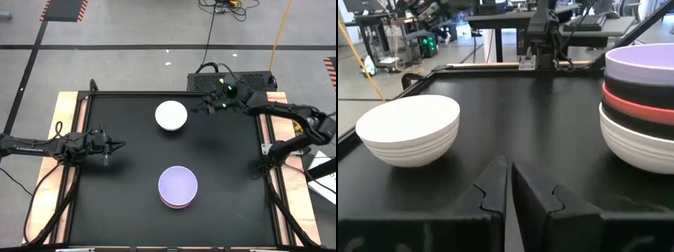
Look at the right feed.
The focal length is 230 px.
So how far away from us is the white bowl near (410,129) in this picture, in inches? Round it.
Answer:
around 15 inches
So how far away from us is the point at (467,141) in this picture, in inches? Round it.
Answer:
around 16 inches
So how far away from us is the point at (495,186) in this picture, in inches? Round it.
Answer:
around 3 inches
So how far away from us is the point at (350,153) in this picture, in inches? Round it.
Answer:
around 15 inches
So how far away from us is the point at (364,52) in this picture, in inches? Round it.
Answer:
around 185 inches
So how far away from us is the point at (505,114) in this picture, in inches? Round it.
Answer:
around 19 inches
